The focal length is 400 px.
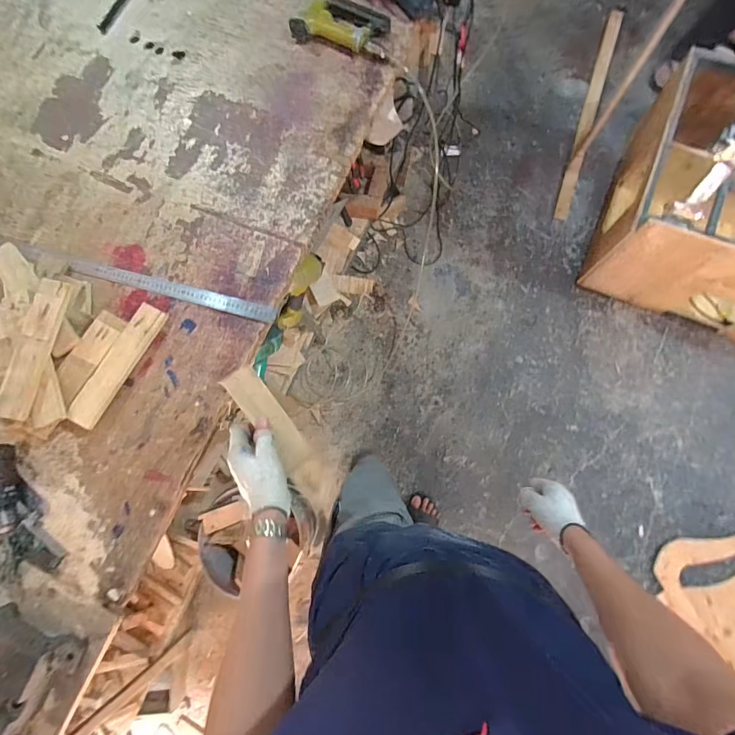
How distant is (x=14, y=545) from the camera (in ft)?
2.275

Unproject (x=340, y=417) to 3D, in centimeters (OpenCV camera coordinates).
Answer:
(-10.0, 18.4, 145.3)

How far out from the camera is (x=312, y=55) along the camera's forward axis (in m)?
0.864

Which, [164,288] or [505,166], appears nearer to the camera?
[164,288]

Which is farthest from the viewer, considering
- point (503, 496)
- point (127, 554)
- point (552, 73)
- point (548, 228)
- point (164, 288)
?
point (552, 73)

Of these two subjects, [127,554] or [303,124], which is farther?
[303,124]

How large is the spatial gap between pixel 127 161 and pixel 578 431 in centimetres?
148.5

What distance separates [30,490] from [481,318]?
4.408ft

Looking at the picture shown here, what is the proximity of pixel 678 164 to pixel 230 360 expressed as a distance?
4.950 ft

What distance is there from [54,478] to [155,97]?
2.678 feet

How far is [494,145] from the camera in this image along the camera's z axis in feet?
5.339

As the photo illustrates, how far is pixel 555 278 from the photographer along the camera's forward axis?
1492 mm

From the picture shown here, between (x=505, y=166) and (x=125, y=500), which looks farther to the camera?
(x=505, y=166)

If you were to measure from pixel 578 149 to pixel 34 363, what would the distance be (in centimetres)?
181.6

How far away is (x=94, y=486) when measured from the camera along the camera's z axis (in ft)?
2.350

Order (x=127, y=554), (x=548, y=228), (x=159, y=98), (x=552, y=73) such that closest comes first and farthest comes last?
(x=127, y=554), (x=159, y=98), (x=548, y=228), (x=552, y=73)

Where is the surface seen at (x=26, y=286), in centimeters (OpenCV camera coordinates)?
(-62.5, -14.7, 71.9)

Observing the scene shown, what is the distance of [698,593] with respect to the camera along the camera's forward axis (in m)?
1.193

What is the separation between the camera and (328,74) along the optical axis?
33.75 inches

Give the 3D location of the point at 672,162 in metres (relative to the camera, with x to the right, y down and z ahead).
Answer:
(0.987, -0.665, 1.300)

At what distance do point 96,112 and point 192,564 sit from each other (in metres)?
1.199

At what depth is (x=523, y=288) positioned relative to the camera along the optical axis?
58.74 inches

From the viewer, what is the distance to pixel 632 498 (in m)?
1.285
